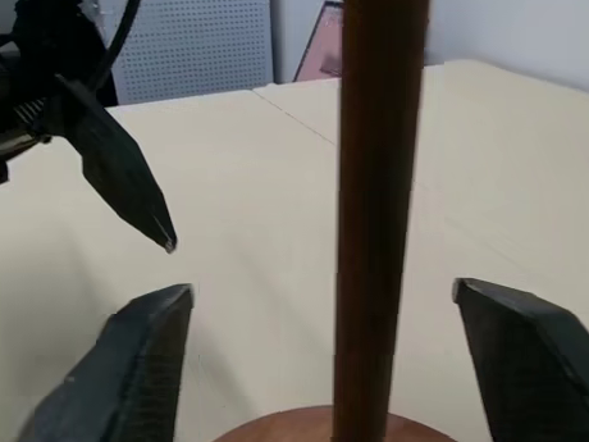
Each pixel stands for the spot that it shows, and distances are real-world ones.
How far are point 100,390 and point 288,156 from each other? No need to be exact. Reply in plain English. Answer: It comes to 0.44 metres.
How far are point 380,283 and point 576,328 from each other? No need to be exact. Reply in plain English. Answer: It comes to 0.03 metres.
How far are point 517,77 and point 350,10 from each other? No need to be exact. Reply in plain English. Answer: It comes to 0.81 metres.
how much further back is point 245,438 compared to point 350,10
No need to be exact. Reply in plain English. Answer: Around 0.14 metres deeper.
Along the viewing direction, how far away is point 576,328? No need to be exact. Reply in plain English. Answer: Approximately 0.07 metres.
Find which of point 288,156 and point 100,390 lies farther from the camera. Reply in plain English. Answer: Point 288,156, I'd say.
